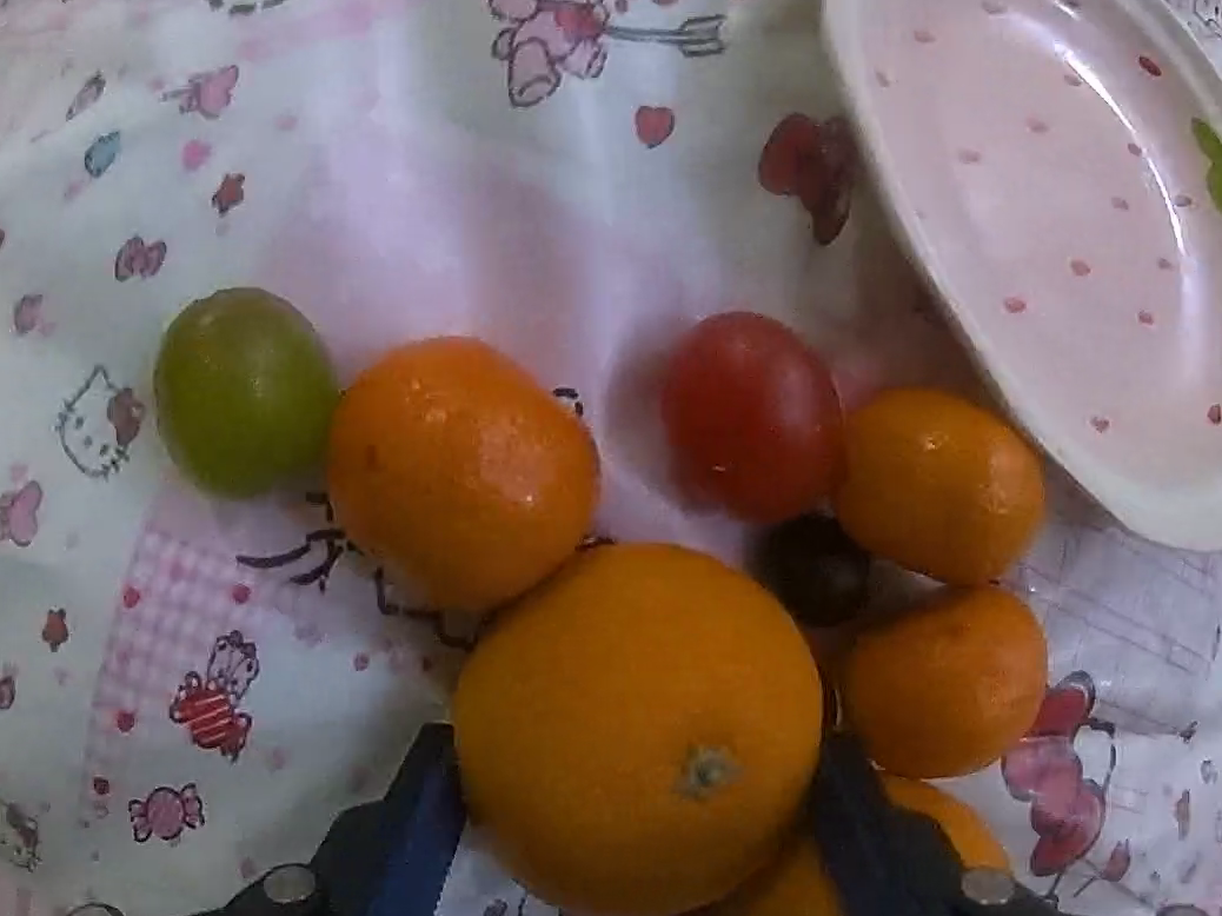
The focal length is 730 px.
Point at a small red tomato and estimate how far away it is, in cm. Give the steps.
Pixel: (750, 418)
Endpoints: (729, 312), (775, 523)
Apparent size = sqrt((775 - 729)^2 + (523 - 312)^2) = 216 px
True size ≈ 3.9 cm
Distance from the camera = focal length * true size / apparent size = 730 * 3.9 / 216 = 13.2 cm
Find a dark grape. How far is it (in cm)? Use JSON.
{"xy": [815, 571], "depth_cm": 14.4}
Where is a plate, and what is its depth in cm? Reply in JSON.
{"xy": [1209, 512], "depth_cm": 14.3}
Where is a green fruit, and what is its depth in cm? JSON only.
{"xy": [244, 406], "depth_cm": 9.5}
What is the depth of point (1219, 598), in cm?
17.3
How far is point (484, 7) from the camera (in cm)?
10.7
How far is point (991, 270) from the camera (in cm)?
14.9
